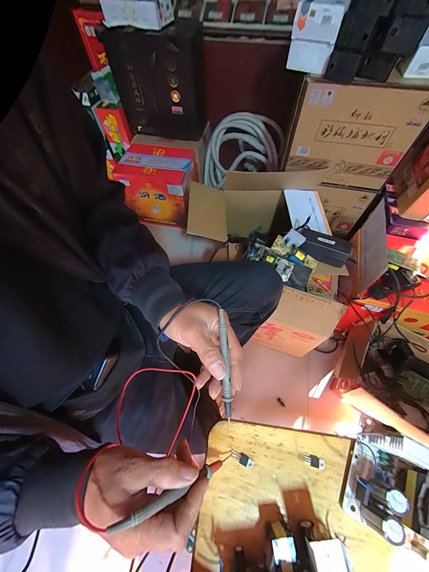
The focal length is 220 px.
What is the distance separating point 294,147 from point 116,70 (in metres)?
0.792

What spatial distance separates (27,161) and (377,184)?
1036 millimetres

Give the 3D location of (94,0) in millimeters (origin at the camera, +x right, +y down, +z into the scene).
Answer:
(-478, -1137, 891)

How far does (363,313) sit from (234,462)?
69.3cm

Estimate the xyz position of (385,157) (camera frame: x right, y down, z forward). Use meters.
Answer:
(0.582, -0.435, 0.760)

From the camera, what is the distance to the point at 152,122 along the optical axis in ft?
3.421

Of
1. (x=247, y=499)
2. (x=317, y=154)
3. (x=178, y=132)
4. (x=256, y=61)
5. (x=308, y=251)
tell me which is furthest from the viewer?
(x=178, y=132)

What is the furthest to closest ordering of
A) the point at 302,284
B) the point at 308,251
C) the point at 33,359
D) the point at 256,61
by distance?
1. the point at 256,61
2. the point at 308,251
3. the point at 302,284
4. the point at 33,359

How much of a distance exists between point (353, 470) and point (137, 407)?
394mm

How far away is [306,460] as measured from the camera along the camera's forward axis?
0.908 feet

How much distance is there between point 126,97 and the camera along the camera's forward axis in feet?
3.229

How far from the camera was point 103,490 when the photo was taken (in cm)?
21.4

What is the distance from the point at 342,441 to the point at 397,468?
0.058 meters

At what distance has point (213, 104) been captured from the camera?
1.055 meters

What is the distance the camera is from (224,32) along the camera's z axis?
857 mm

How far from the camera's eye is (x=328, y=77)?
62.9 centimetres

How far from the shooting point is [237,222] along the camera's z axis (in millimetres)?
1050

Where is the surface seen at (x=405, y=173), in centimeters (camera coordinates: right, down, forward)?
(67.2, -39.5, 78.8)

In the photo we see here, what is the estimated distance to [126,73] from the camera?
0.900 metres

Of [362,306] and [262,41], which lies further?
[262,41]

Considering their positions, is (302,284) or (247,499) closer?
(247,499)

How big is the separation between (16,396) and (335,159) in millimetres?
1034

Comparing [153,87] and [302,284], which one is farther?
[153,87]
